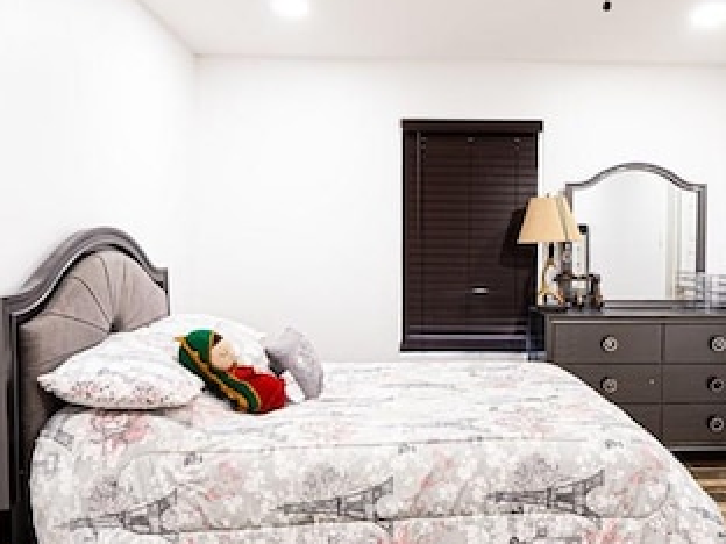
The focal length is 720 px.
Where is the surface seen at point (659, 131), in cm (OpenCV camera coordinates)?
(194, -92, 447)

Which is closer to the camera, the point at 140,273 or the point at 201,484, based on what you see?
the point at 201,484

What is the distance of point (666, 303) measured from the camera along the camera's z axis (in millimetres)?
4508

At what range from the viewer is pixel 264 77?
4.53 m

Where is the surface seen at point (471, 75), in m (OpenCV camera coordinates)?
(0.70, -1.26, 4.50)

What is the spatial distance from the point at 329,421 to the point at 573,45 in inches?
109

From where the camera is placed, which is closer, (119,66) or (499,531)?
(499,531)

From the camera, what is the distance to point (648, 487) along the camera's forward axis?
2.10 m

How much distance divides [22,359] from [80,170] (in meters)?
0.90

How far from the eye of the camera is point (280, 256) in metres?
4.58

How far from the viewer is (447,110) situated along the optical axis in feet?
14.8

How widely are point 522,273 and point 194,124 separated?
7.42 ft

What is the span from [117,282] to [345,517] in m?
1.37

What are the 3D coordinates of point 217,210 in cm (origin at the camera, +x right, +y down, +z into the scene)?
(-88, -39, 459)

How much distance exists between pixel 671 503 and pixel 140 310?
2.19 m

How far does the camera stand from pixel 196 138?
4.56 m

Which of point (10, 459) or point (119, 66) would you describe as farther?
point (119, 66)

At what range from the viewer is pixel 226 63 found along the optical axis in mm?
4542

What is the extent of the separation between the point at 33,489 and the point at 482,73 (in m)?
3.43

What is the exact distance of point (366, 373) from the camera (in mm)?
3288

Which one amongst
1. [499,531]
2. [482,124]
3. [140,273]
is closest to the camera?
[499,531]

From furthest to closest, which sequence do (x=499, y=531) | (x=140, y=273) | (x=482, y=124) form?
1. (x=482, y=124)
2. (x=140, y=273)
3. (x=499, y=531)

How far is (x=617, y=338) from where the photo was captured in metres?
4.04
